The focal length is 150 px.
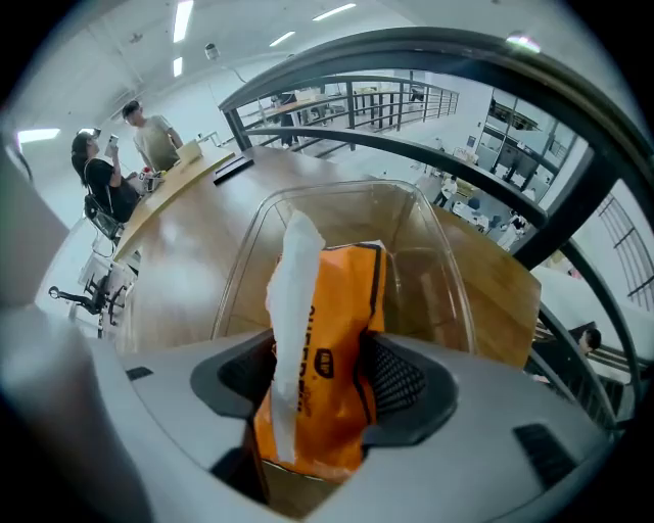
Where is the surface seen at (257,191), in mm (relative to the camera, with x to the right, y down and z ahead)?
(-168, -162, 342)

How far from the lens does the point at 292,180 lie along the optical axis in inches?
13.38

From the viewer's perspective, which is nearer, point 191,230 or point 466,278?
point 466,278

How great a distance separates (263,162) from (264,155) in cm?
7.4

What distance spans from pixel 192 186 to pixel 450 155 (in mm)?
885

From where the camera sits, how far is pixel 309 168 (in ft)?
1.186

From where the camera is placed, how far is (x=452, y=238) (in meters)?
0.197

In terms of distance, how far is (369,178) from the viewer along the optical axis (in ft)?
0.983

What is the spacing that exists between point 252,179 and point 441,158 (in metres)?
0.468

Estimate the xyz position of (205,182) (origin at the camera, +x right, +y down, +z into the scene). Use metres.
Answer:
(-0.475, -0.299, 0.485)

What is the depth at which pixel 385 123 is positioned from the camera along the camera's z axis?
252.0cm

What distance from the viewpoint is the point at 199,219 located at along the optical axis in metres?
0.339

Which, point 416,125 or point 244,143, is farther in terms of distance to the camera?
point 416,125

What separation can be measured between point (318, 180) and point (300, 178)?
48 millimetres

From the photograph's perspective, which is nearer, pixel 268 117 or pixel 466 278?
pixel 466 278

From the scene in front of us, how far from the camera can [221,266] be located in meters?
0.237

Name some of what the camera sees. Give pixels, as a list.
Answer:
- orange tissue pack (327,336)
- clear plastic holder (429,235)

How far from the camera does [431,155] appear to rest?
247 mm
